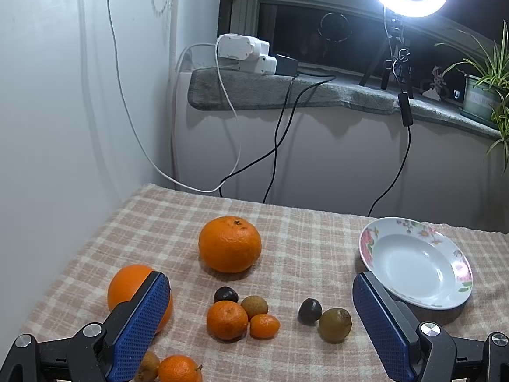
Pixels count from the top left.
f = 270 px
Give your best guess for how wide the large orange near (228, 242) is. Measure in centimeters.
7.2
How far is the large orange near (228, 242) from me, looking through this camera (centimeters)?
29.2
